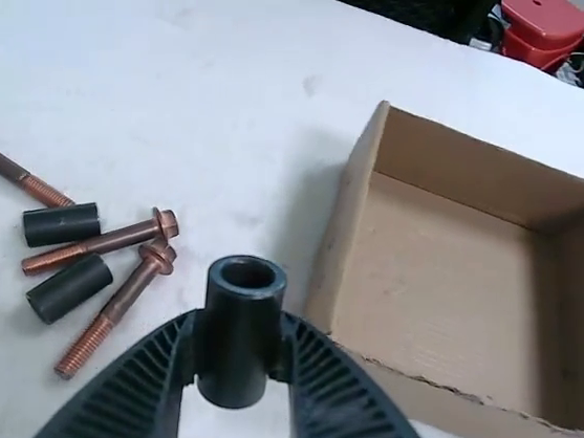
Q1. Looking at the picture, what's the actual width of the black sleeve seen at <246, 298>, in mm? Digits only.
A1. 23

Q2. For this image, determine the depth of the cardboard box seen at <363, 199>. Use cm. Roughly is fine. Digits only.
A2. 21

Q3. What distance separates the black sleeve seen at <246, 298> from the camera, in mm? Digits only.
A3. 111

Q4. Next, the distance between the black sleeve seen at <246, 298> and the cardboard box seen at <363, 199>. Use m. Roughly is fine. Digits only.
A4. 0.12

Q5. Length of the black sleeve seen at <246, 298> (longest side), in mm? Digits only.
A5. 42

